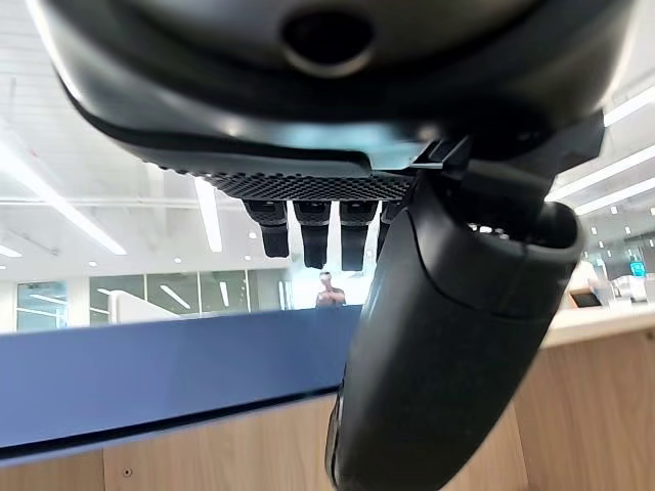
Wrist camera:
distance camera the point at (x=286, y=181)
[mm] Approximately 84 millimeters.
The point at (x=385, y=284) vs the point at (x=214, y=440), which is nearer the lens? The point at (x=385, y=284).
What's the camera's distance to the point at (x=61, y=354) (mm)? Somewhere near 107 millimeters.
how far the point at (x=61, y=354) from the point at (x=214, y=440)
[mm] roughly 429 millimeters
